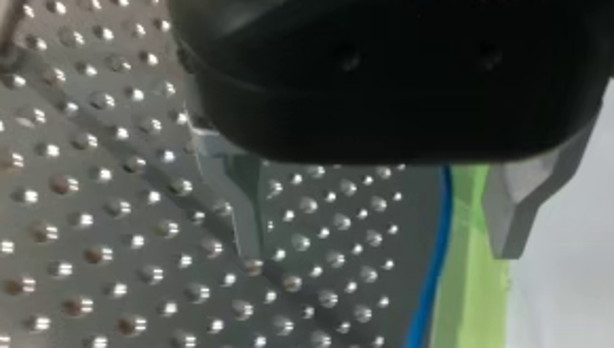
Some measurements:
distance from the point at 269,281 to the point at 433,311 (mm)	96
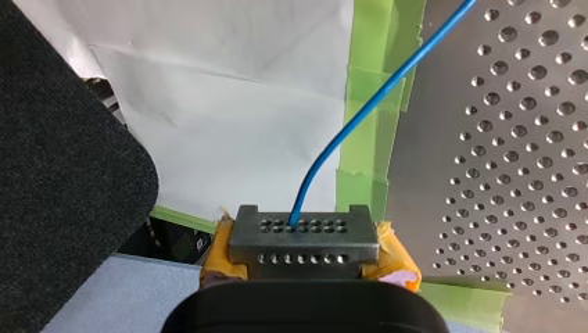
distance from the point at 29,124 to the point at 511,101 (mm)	408
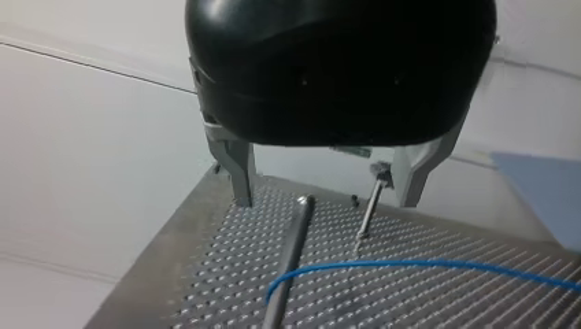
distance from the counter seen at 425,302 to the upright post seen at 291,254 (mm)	279
